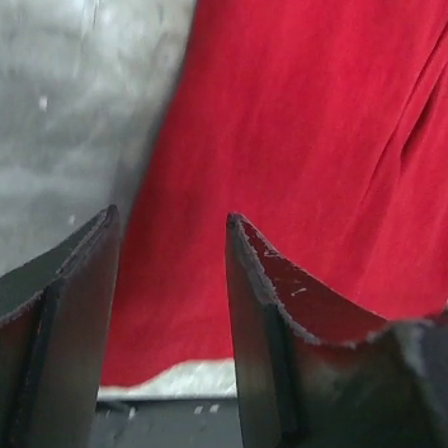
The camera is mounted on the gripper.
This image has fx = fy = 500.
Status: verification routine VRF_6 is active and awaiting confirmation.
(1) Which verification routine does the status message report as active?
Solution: The status message reports that VRF_6 is active.
(2) Which way is the red cloth at pixel (345, 70) from the fingertips, left or right, and how far? No need to be exact.
Solution: right 7 cm
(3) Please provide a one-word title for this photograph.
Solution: Fabric
(4) Find the depth of the red cloth at pixel (345, 70). No need to be exact.
Solution: roughly 20 cm
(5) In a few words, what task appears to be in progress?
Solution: Manipulating a red cloth
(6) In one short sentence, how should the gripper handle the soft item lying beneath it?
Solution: It should pinch a fold or an edge gently and lift slowly to avoid snagging the fabric.
